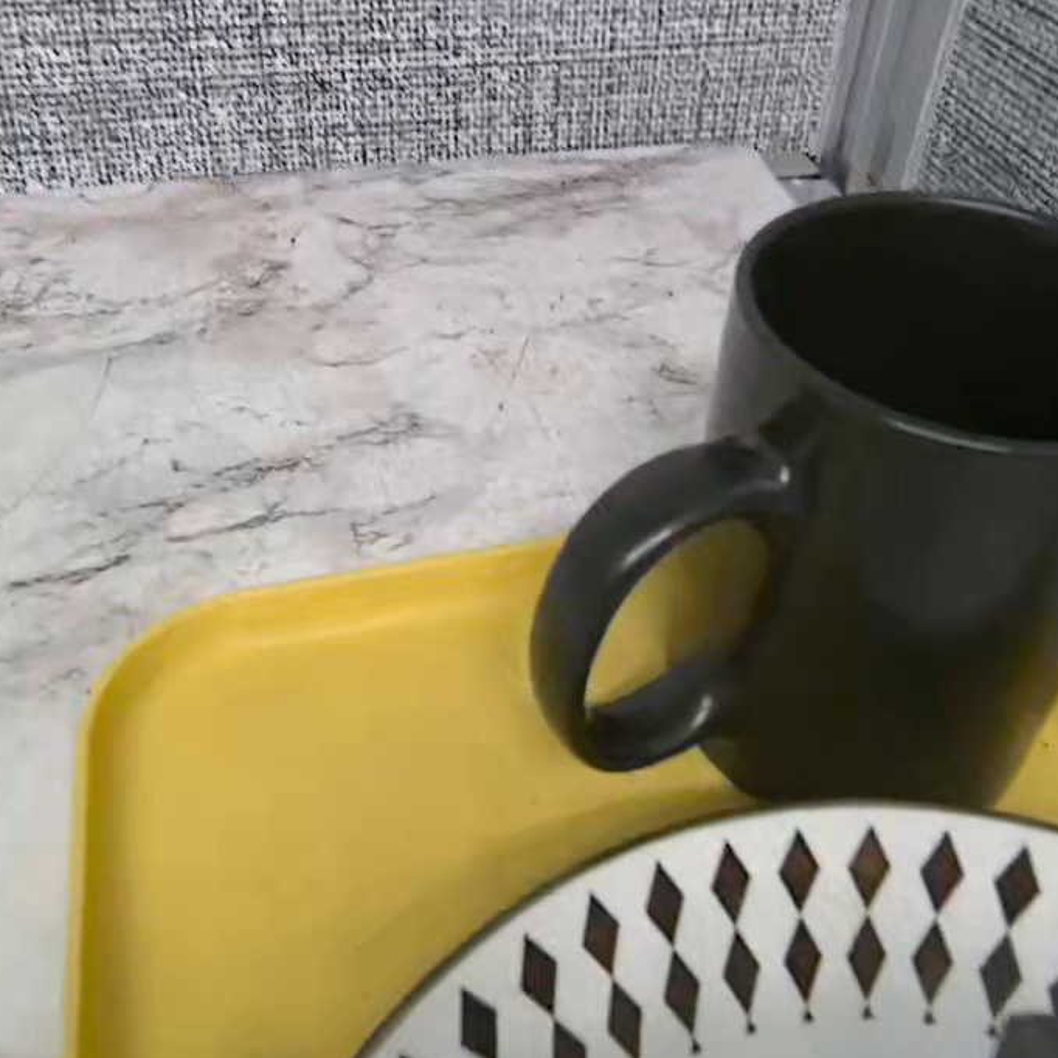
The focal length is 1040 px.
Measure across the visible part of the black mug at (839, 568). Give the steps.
True span ≈ 12.6 cm
Edge pixels: (725, 773), (1036, 218)
Span in the image = √((1036 - 725)² + (773 - 218)²) = 636 px
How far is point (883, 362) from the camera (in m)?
0.239
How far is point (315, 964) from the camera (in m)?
0.195
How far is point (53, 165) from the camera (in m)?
0.442
